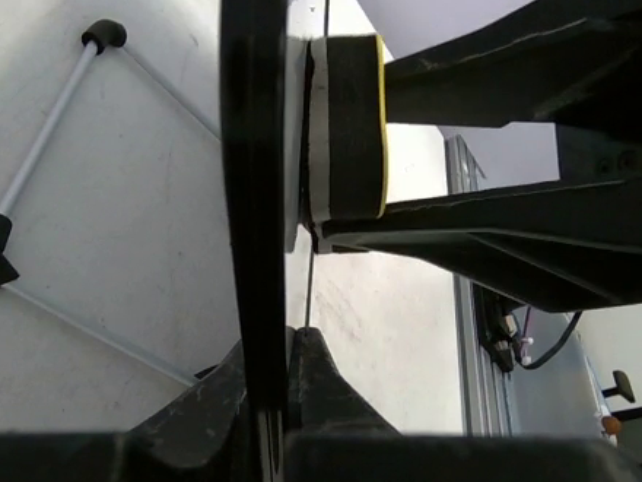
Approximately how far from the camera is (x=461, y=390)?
0.49 m

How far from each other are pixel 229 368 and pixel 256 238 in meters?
0.05

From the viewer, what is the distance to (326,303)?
0.35 metres

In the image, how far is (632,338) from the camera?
2.82 meters

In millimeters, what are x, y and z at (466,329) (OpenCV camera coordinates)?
(140, 86, 553)

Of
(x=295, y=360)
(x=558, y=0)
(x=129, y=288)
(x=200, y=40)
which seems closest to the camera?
(x=295, y=360)

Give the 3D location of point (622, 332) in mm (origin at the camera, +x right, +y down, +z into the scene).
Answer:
(1503, 457, 2861)

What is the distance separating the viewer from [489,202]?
0.13m

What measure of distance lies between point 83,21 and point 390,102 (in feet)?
0.59

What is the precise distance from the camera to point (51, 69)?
236 mm

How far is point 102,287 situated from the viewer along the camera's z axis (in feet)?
0.70

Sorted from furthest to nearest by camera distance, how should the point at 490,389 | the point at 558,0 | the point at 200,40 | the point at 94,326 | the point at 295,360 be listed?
the point at 490,389 → the point at 200,40 → the point at 94,326 → the point at 558,0 → the point at 295,360

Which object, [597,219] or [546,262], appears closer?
[597,219]

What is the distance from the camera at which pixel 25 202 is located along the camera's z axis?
0.657 feet

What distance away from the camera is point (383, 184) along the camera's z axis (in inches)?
4.96

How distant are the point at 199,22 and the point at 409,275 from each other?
0.848 feet

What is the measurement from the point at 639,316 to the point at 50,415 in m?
3.18

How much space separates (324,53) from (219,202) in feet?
0.60

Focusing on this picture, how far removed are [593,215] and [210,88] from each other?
0.852 ft

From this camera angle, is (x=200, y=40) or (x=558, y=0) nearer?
(x=558, y=0)

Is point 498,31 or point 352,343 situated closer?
point 498,31

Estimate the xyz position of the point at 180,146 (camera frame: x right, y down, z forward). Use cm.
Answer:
(-7.1, -4.7, 29.0)

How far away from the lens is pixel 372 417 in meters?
0.09
